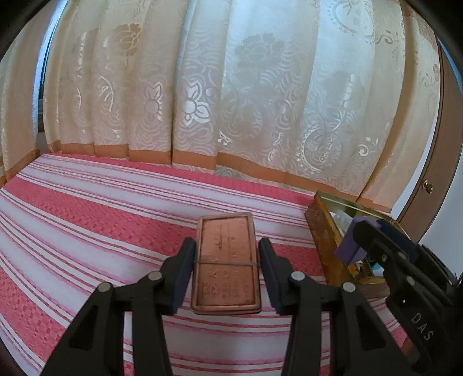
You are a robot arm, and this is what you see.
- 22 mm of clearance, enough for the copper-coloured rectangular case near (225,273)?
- Nope.
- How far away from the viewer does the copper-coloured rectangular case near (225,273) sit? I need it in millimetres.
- 101 mm.
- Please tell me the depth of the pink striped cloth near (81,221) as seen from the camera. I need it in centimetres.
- 17.3 cm.
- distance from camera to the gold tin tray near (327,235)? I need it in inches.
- 8.8 in.
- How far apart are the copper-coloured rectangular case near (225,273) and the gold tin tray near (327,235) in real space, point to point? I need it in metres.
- 0.190 m.
